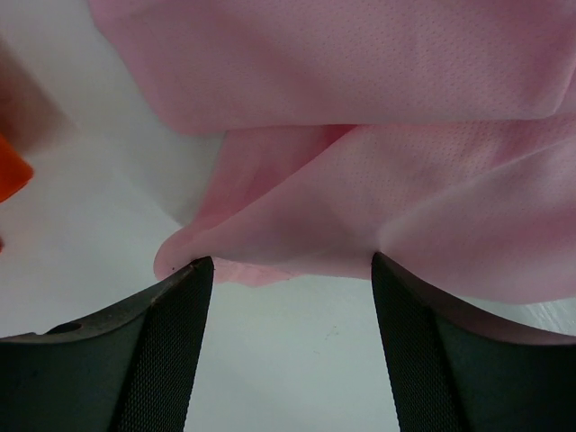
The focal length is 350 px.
Exercise: find the lateral displacement from the fingertips to the pink cloth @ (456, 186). Give it in cm. Leave out the unit. Use signs: + is left.
-5.5

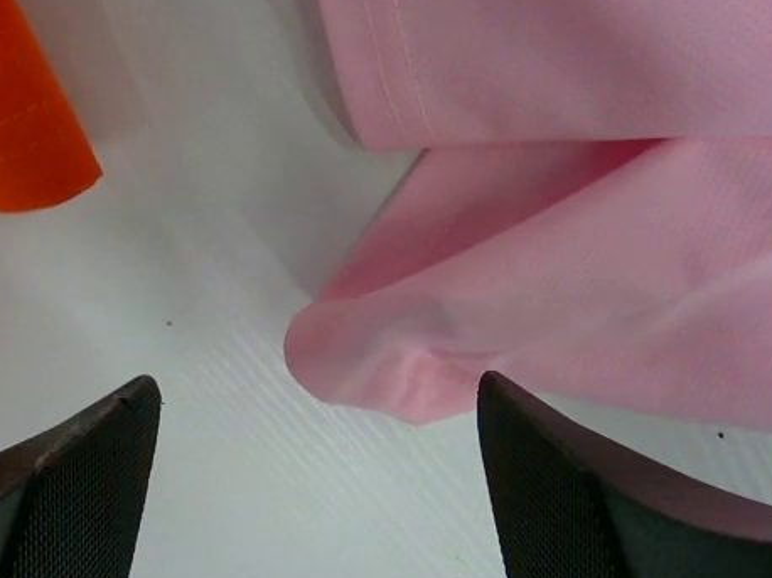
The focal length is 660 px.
Exercise: find the lateral displacement from the fingertips to the pink cloth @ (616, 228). Give it in cm. Leave out the unit. Positive means left.
-7.0

